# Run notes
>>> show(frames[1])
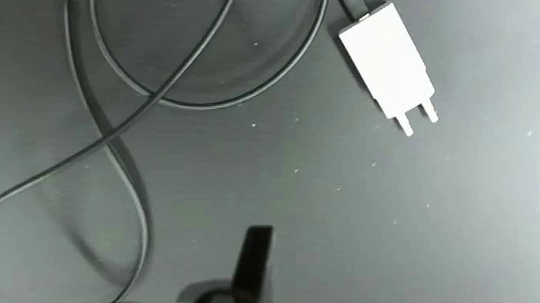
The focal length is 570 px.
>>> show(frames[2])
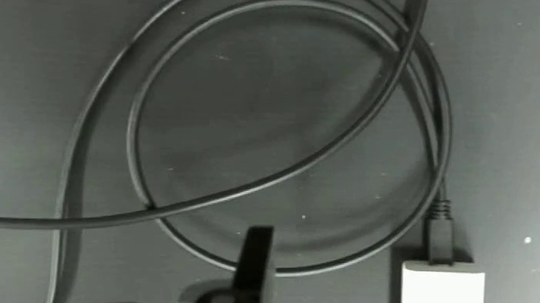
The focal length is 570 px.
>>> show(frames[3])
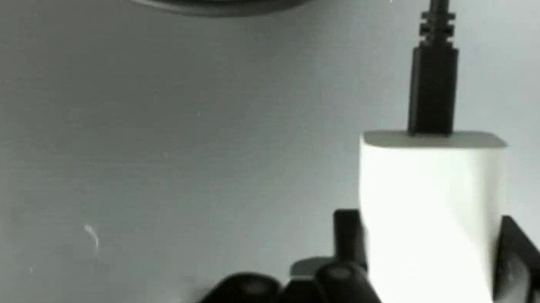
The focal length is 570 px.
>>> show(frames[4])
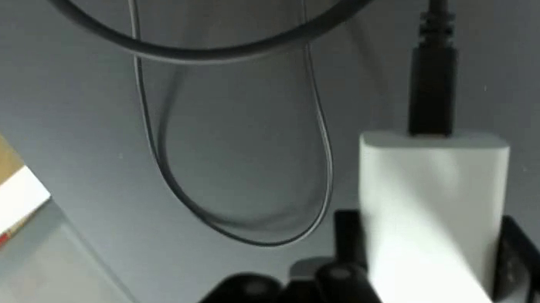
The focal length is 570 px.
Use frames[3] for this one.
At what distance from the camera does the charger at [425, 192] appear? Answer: 0.146 m
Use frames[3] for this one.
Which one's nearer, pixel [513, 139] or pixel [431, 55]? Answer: Pixel [431, 55]
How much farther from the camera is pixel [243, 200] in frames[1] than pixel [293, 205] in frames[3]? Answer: 0.079 m
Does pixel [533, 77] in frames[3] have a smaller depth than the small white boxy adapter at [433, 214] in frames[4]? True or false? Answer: False
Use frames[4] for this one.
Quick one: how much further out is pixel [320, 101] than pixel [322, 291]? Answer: 0.264 m
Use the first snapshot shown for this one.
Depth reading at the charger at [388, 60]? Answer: 0.363 m
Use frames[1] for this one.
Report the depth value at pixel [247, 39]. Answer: 0.388 m
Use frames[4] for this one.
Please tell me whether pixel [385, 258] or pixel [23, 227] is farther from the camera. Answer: Pixel [23, 227]
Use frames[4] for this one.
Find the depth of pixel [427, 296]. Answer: 0.152 m
